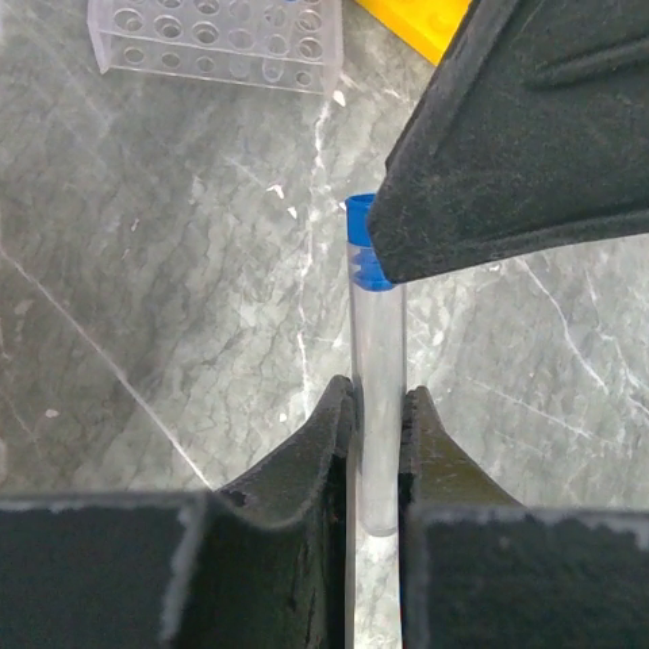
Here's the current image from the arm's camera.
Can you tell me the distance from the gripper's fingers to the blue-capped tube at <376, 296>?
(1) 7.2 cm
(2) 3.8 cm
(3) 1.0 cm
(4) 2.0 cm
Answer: 2
